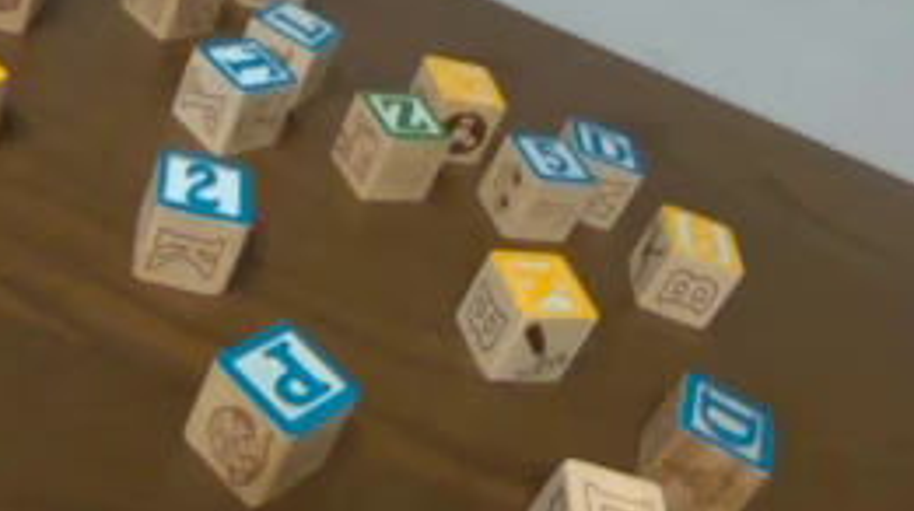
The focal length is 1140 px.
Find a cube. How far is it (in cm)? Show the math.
Location: (278, 400)
Edges: (213, 467), (324, 356)
Span in pixels = √((324 - 213)² + (467 - 356)²) = 157 px
Real span ≈ 4.1 cm
Depth = focal length · real span / span in pixels = 1140 · 4.1 / 157 = 29.8 cm
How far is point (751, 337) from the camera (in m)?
0.452
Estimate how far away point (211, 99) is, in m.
0.411
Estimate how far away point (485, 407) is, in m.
0.362
